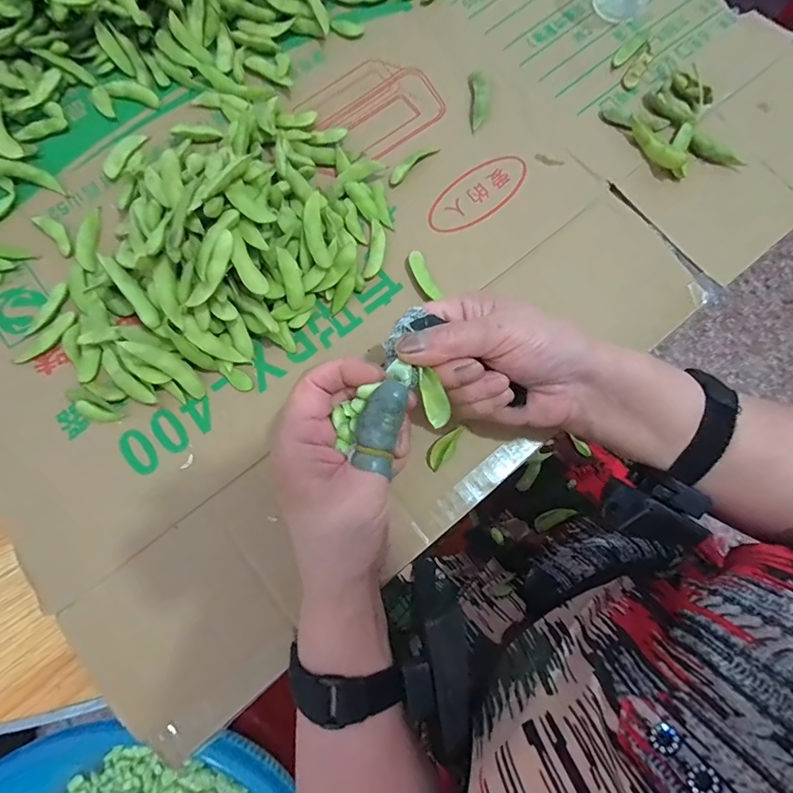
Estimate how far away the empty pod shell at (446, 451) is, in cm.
30.9
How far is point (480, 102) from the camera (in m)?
0.375
